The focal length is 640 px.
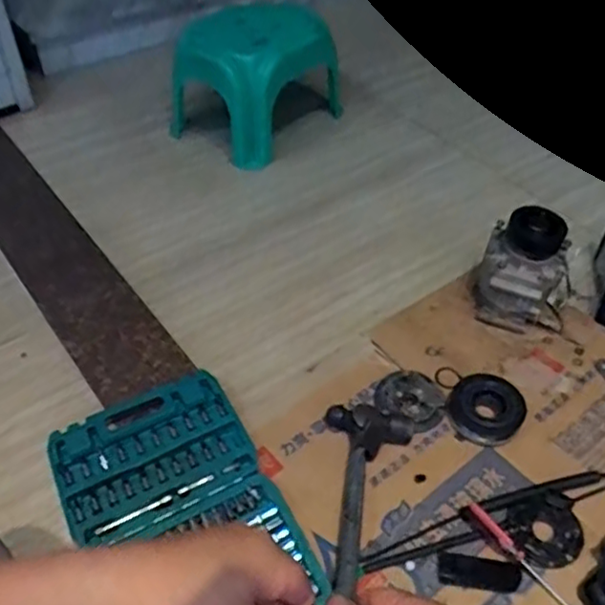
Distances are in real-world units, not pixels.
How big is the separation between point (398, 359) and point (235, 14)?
1.01 meters

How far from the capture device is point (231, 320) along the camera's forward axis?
114.1 centimetres

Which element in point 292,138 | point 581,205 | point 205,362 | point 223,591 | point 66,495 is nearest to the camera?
point 223,591

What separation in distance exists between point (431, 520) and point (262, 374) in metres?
0.34

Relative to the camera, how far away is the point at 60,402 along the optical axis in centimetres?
98.0

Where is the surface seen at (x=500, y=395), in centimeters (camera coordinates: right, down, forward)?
(29.1, 13.6, 94.2)

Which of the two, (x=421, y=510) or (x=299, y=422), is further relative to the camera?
(x=299, y=422)

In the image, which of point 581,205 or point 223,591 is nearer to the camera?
point 223,591

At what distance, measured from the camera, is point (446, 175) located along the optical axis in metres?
1.51

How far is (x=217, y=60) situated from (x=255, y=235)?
502mm

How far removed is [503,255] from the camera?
1.05 m

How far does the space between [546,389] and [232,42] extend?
1.13m

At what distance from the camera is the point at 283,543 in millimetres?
804

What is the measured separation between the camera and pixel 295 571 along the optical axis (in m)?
0.34

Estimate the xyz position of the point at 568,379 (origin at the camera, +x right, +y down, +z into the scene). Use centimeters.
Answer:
(42.5, 12.4, 102.5)

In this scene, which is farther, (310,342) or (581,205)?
(581,205)

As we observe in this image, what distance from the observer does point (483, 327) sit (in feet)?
3.60

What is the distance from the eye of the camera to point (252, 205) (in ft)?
4.71

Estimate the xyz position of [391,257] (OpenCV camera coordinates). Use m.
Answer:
(0.174, -0.088, 1.260)

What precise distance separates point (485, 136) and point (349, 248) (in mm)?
572

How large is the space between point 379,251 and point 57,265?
635 millimetres

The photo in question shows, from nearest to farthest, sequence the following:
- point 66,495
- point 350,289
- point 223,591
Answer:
point 223,591
point 66,495
point 350,289

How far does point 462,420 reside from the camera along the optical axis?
0.95 metres
